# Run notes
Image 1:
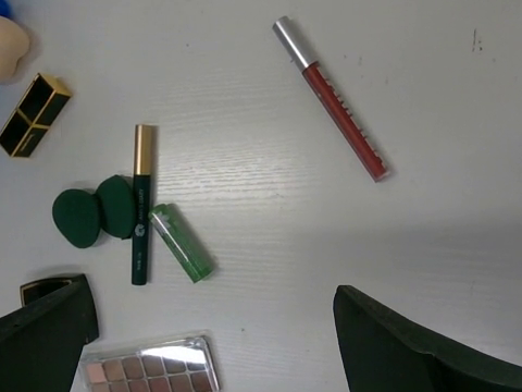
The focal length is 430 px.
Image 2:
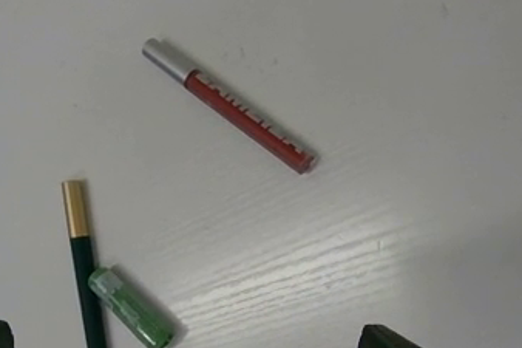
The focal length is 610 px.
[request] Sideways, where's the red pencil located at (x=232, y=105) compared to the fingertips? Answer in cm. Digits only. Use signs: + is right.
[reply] 2
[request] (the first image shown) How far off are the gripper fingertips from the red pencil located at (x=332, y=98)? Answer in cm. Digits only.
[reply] 20
